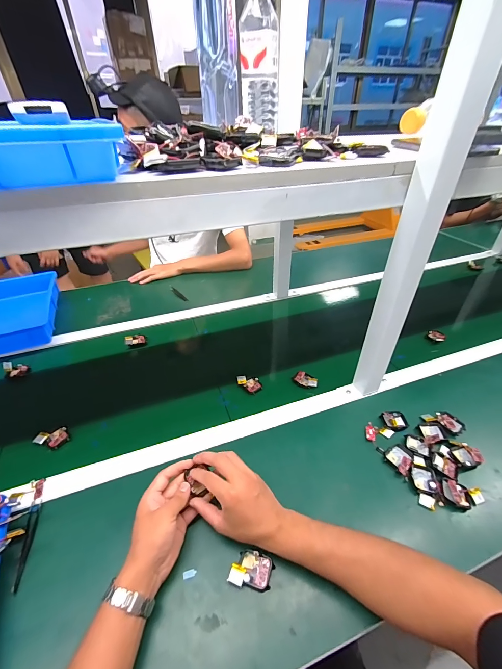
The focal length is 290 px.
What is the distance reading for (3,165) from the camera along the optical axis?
0.250 meters

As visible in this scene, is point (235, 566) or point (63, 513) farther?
point (63, 513)

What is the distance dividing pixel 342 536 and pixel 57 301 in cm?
97.6

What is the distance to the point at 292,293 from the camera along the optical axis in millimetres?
932

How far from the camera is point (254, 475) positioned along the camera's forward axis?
1.272 feet

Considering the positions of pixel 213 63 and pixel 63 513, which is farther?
pixel 213 63

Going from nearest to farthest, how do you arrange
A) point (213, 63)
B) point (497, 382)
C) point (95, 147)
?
point (95, 147) < point (213, 63) < point (497, 382)

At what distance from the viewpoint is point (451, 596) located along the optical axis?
0.906 feet

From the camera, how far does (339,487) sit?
44.2 cm

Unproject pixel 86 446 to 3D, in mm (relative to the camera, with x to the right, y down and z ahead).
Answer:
(-300, 207, 525)

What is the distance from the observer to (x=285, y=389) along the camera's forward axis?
61.9cm

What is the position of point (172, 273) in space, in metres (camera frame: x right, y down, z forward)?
(-0.271, -0.205, 1.020)

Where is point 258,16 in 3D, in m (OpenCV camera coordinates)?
(0.013, -0.517, 0.506)

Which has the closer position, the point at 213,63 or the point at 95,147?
the point at 95,147

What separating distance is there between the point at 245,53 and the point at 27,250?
500mm

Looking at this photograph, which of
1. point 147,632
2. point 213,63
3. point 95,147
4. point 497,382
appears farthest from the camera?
point 497,382

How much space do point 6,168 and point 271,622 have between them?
1.754 feet

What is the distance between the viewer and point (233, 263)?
1045 millimetres

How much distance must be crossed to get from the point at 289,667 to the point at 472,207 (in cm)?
171.2

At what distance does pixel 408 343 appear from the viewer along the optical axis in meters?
0.786

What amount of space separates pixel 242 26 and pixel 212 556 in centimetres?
82.9

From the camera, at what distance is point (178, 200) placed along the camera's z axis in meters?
0.323

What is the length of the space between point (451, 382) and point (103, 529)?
730 millimetres
